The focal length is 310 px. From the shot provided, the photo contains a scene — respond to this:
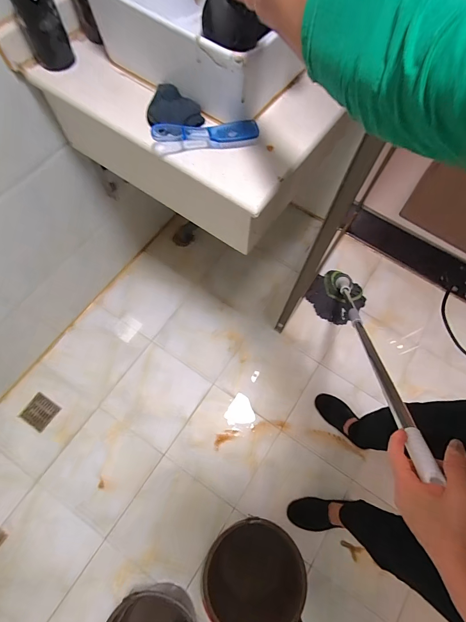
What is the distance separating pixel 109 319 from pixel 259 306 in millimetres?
598

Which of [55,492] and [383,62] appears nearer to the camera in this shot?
[383,62]

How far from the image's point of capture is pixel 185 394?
1.161m

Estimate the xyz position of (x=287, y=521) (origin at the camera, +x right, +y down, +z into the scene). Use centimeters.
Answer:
(18.1, 69.2, 99.5)

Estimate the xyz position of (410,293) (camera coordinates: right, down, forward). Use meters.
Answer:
(0.747, -0.073, 1.289)

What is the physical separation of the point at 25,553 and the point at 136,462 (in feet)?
1.297

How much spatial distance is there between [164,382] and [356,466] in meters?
0.748

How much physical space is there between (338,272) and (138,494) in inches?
44.00

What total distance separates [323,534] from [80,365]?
1.035 meters

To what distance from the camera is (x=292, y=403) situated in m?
1.140

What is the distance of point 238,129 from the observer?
56.8cm

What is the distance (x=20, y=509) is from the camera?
1.009m

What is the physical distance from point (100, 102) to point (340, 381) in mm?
1080

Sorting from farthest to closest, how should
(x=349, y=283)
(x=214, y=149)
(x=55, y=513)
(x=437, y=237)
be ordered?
(x=437, y=237), (x=349, y=283), (x=55, y=513), (x=214, y=149)

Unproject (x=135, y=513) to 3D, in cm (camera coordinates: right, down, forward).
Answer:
(-32.1, 67.0, 101.5)

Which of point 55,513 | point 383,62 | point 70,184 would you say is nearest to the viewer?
point 383,62

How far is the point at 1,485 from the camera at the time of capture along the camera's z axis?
1.038m

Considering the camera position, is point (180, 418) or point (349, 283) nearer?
point (180, 418)

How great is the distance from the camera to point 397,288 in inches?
51.21

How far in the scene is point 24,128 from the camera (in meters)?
0.743

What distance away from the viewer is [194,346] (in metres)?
1.210

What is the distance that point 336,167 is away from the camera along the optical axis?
1.308 metres

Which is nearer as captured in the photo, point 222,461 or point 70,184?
point 70,184
